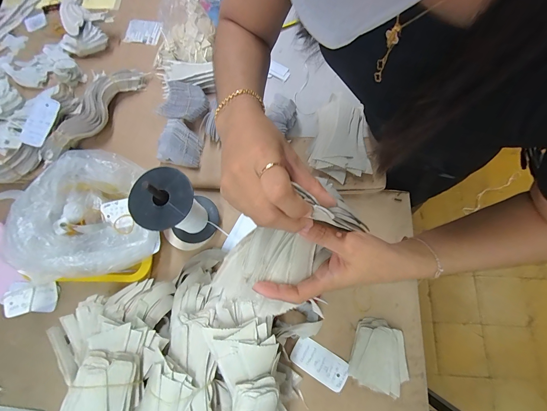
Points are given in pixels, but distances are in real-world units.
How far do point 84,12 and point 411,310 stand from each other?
37.84 inches

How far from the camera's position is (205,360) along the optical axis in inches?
17.00

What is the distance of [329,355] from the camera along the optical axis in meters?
0.513

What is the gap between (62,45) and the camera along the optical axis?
0.672 meters

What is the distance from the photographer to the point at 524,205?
1.017 ft

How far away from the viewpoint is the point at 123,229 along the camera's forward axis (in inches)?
20.71

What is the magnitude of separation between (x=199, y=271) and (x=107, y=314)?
160 mm

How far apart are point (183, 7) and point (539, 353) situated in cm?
174.7

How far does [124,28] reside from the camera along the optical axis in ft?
2.291

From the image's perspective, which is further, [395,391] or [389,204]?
[389,204]

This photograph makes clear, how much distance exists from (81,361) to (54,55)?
2.211 ft

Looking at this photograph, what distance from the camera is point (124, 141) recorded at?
63.8cm

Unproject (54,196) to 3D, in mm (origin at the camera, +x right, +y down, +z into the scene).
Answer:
(-403, -17, 513)

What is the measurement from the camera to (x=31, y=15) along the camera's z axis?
0.735m

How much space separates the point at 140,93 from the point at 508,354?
1.610 meters

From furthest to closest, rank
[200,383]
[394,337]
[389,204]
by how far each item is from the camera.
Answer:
1. [389,204]
2. [394,337]
3. [200,383]

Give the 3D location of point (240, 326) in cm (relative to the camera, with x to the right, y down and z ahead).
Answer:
(-4.9, 17.8, 41.2)

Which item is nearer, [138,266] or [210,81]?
[138,266]

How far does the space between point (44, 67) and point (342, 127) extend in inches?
28.31

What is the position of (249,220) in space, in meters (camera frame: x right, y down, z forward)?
(-0.051, 0.031, 0.589)

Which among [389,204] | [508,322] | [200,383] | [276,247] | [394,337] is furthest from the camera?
[508,322]

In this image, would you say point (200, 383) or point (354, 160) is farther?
point (354, 160)

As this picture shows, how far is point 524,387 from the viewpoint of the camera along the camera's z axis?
1117mm
